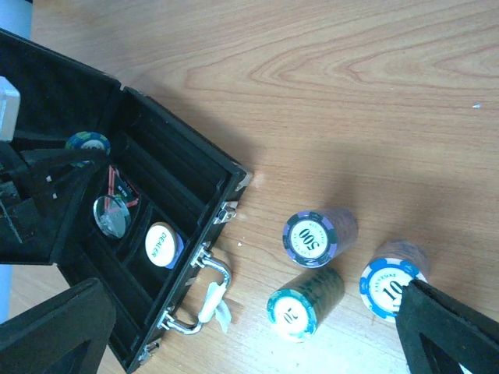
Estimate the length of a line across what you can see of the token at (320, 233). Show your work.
Physical size ≈ 3.7 cm
Opposite edges: (318, 210), (323, 264)
Size in the image = √((323 - 318)² + (264 - 210)²) = 54 px
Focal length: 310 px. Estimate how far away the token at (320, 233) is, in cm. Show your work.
Distance = focal length × physical size / size in the image = 310 × 3.7 / 54 = 21.2 cm
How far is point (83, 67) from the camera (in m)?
0.36
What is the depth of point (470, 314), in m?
0.07
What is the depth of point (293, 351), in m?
0.29
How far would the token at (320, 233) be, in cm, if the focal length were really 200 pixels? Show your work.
Distance = focal length × physical size / size in the image = 200 × 3.7 / 54 = 13.7 cm
